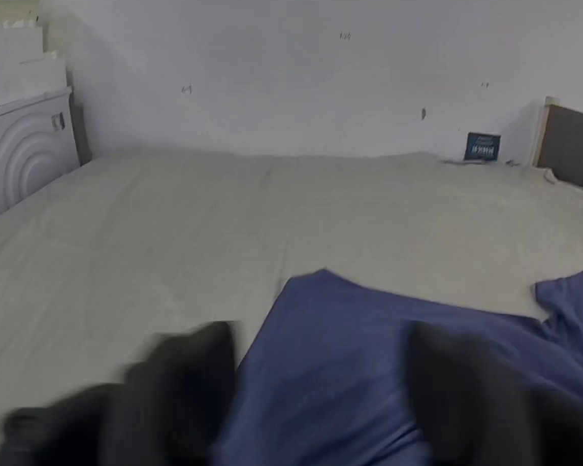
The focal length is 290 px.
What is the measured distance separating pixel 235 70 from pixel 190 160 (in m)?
0.397

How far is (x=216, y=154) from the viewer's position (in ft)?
3.564

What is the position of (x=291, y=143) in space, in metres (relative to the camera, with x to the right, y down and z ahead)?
(-0.002, -0.363, 1.129)

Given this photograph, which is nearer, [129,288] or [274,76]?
[129,288]

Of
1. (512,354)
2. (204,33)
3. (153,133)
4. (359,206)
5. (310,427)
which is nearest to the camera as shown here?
(310,427)

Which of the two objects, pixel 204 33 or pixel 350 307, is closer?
pixel 350 307

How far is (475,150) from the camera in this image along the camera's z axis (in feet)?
3.451

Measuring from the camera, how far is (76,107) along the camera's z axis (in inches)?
44.51

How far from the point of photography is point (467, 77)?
896 millimetres

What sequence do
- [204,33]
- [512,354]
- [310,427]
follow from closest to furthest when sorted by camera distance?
[310,427] < [512,354] < [204,33]

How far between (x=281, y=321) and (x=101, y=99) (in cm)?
137.0

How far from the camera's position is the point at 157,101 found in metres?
1.090

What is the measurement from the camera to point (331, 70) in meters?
0.964

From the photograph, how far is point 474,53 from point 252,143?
1.007 metres

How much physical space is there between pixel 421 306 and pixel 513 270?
0.231m

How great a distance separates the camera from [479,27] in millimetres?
772

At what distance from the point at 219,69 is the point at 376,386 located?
1.150m

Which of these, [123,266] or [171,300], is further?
[123,266]

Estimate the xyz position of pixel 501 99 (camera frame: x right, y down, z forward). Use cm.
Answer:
(89.9, -55.4, 91.4)

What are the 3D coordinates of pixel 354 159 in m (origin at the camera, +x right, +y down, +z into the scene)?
(0.229, -0.266, 1.004)

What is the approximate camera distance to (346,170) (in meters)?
0.903

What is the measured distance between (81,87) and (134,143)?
1.468ft

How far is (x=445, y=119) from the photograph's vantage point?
100.4 centimetres
